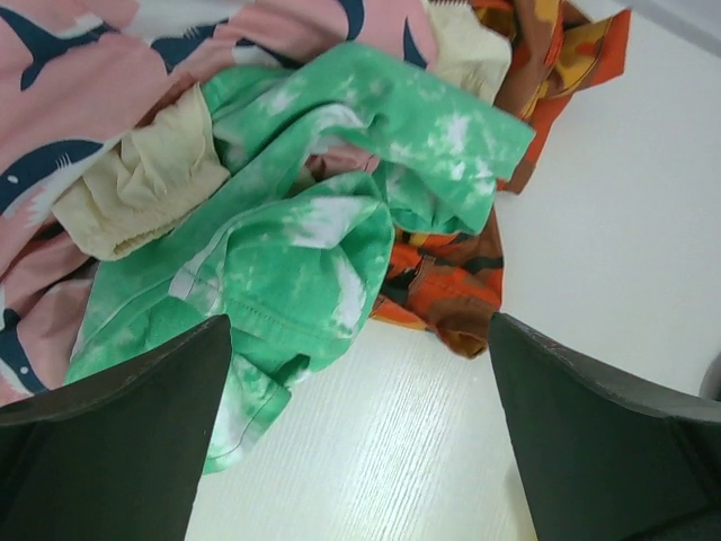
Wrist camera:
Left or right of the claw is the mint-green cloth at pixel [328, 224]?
left

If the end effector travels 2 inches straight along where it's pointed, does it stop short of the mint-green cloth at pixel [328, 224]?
yes

